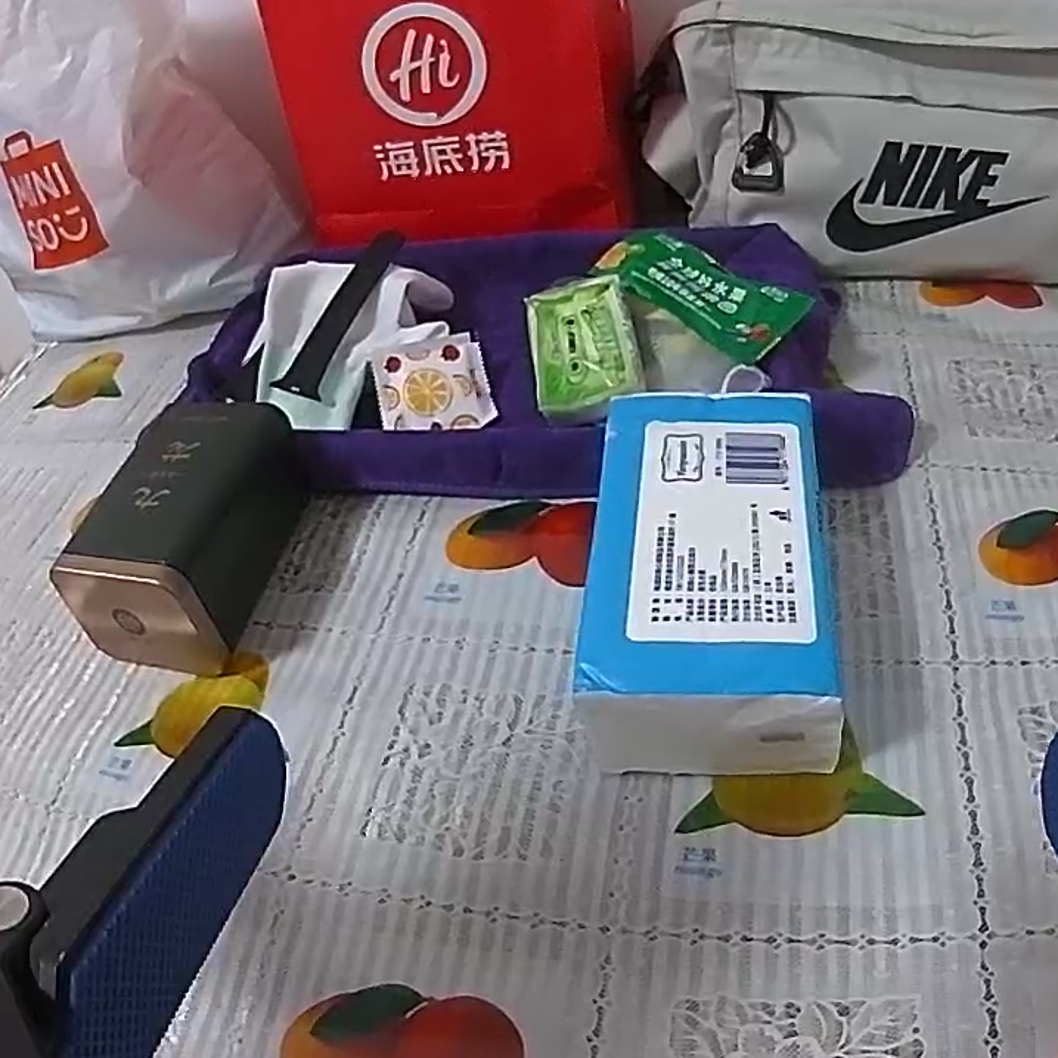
Question: From the middle of the image, which direction, left or right, should a sideways sweep go so that it reaches the border having never met the purple towel at (863, 431)?
a: left
b: right
Answer: a

Question: What sign is the grey Nike bag at (905, 137)'s horizontal offset from centre if rightward counts as positive, negative or positive?
a: positive
b: negative
Answer: a

Question: Suppose a drawer is sized exactly for the blue tissue pack. Could the grey Nike bag at (905, 137) go in it?
a: no
b: yes
Answer: a

Question: If you ran np.fliplr on the photo, which side would the grey Nike bag at (905, 137) appear on, left or right?
a: right
b: left
Answer: b

